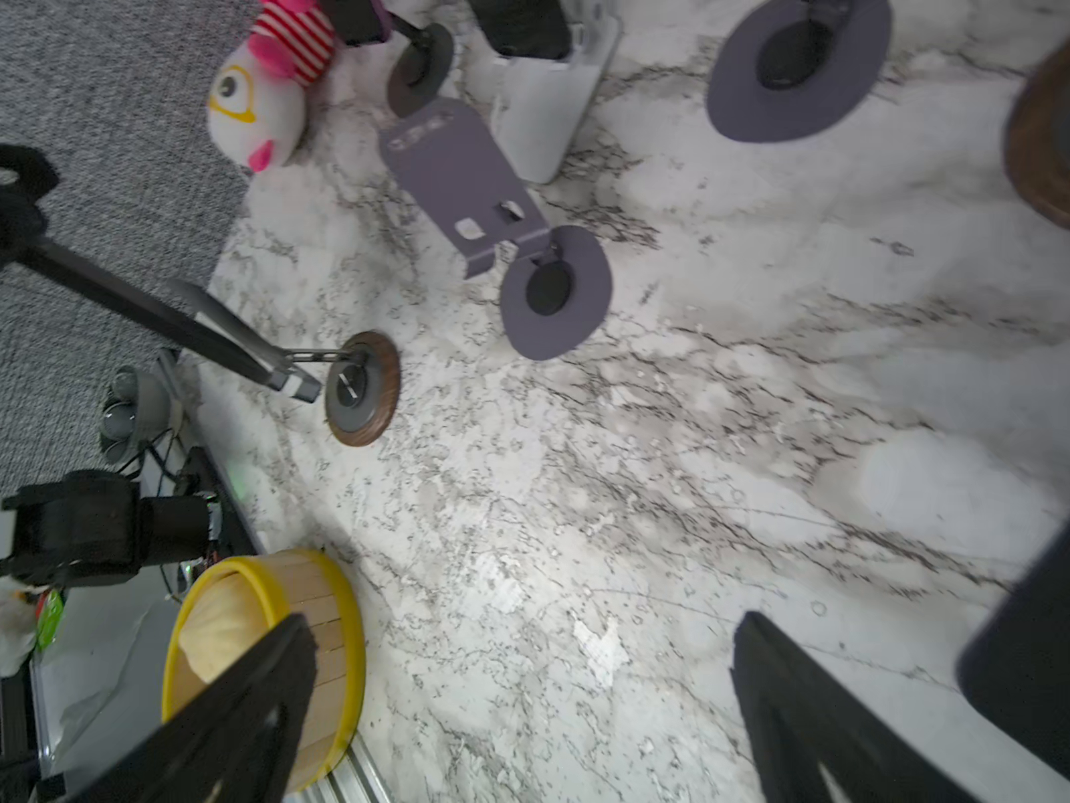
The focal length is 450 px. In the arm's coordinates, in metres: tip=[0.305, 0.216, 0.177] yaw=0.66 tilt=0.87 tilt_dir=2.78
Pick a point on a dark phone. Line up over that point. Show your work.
Dark phone: pixel (523, 26)
Where the gripper would land: (685, 558)
Gap right in the image ≈ -0.057 m
Gap up in the image ≈ 0.294 m
Image right, in the arm's axes = (cos(yaw), sin(yaw)) = (cos(0.66), sin(0.66)) = (0.790, 0.613)
Image up, in the arm's axes = (-sin(yaw), cos(yaw)) = (-0.613, 0.790)
Move = gap right * image right + gap up * image up = -0.057 * (0.790, 0.613) + 0.294 * (-0.613, 0.790) = (-0.225, 0.197) m
Goal = tip + move = (0.305, 0.216) + (-0.225, 0.197) = (0.080, 0.413) m
Length of the move = sqrt((-0.225)^2 + 0.197^2) = 0.299 m
Lined up already (within 0.02 m)? 0.299 >= 0.02, so no
